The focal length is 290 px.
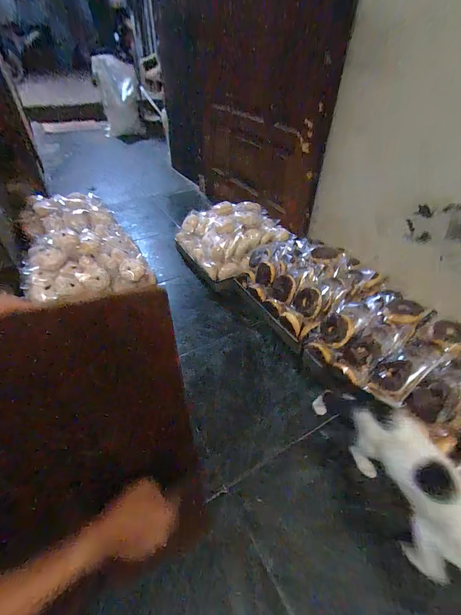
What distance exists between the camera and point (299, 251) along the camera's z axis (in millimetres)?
1116

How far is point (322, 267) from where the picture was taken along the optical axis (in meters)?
0.989

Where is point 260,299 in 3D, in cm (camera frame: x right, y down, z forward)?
(10.6, -2.7, 101.5)

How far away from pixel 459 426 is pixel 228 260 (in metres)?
0.836

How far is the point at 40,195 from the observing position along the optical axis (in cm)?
140.0

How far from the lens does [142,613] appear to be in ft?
1.782

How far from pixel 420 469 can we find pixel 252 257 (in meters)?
0.833

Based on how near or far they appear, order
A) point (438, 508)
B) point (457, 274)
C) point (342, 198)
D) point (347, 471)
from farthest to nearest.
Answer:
point (342, 198) → point (457, 274) → point (347, 471) → point (438, 508)

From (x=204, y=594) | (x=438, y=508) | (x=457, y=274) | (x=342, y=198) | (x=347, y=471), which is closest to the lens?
(x=438, y=508)

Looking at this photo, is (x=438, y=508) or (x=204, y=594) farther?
(x=204, y=594)

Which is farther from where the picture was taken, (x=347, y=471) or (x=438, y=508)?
(x=347, y=471)

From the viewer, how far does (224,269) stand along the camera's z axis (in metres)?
1.122

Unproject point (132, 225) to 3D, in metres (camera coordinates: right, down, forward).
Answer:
(-0.578, -0.483, 1.704)

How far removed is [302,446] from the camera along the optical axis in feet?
2.435

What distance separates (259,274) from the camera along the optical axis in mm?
1055

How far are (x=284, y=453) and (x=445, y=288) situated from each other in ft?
2.239

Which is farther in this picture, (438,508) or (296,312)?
(296,312)

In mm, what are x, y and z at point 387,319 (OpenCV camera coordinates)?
(453, 34, 828)

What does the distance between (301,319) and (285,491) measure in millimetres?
463

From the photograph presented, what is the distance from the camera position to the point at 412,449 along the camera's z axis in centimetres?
51.8

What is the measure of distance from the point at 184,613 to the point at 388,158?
1.268 metres

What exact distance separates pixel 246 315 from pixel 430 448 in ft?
2.090

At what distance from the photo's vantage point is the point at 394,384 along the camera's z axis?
69.8cm
